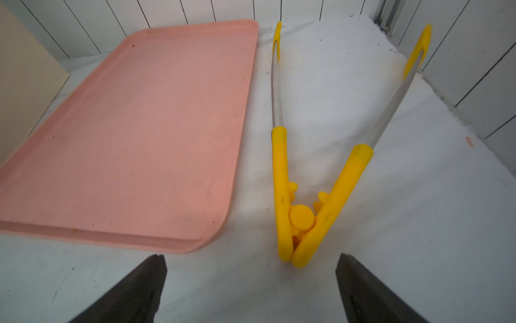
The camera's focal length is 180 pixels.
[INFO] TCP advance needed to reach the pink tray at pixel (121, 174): 98 mm
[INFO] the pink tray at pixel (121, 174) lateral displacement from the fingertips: left 136 mm
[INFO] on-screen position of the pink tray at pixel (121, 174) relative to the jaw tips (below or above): above
